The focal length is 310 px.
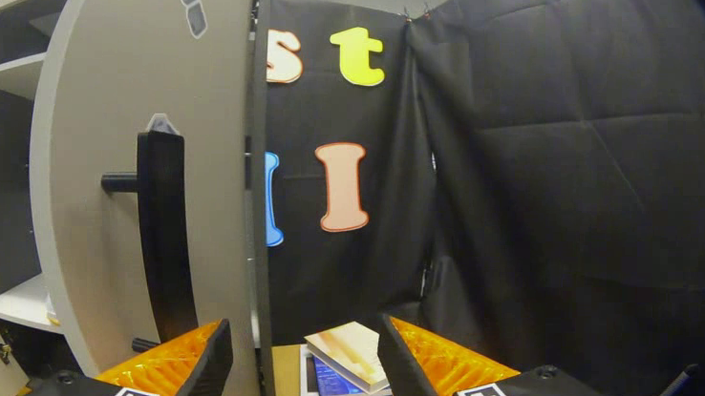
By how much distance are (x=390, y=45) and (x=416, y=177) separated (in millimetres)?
662

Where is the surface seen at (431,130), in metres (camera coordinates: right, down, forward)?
(0.305, -0.287, 1.111)

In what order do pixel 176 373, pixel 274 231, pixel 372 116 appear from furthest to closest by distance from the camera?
pixel 372 116
pixel 274 231
pixel 176 373

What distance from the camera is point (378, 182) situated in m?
1.129

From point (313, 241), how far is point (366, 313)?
0.409m

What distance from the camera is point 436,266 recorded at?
1.131 meters

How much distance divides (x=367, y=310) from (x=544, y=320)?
0.685m

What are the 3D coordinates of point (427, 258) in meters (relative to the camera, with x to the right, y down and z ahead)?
(0.298, 0.263, 1.151)

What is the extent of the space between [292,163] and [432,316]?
0.831 m

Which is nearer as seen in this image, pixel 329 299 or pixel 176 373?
pixel 176 373

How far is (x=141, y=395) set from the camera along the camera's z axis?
2.23 inches

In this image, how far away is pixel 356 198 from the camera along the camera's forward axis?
1088mm

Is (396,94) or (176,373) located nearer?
(176,373)

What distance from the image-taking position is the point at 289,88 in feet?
3.200

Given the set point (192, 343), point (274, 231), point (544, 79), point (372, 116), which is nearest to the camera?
point (192, 343)

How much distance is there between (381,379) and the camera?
1.878 ft

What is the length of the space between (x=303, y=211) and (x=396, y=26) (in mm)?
1033

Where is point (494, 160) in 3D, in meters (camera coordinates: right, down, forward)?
(0.415, -0.119, 0.816)

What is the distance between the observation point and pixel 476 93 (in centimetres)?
85.8

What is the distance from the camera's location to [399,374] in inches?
4.28

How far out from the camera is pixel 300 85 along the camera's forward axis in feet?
3.260

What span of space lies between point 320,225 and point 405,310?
52.6 centimetres
